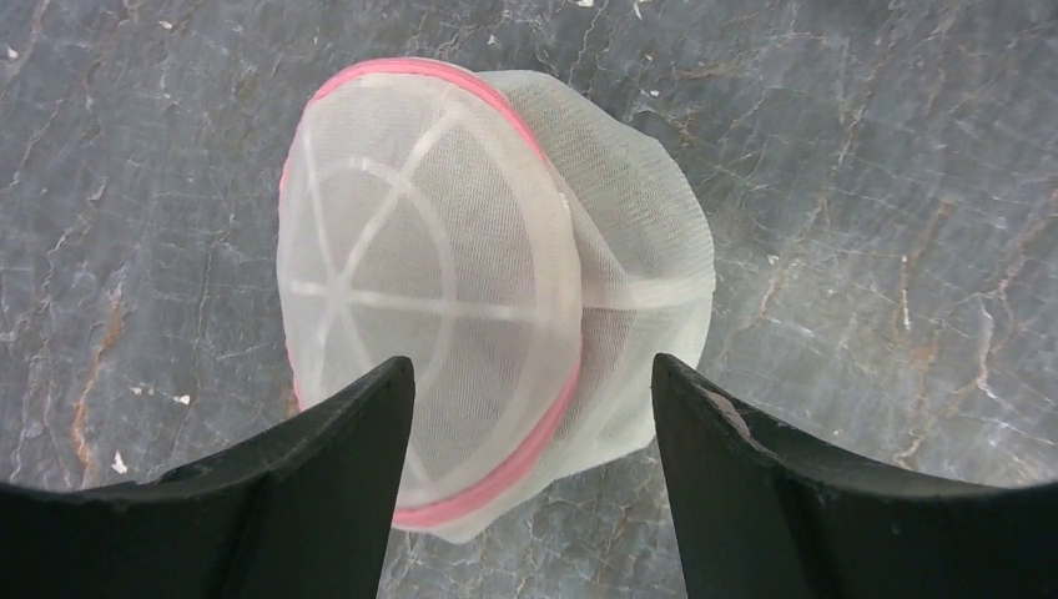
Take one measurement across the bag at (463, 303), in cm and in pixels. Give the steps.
Actual size ≈ 16.5 cm
Opposite edges: (279, 281), (705, 333)
Apparent size = √((705 − 279)² + (333 − 281)²) = 429 px
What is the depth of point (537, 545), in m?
0.250
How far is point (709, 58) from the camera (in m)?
0.235
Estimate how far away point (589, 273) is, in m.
0.173
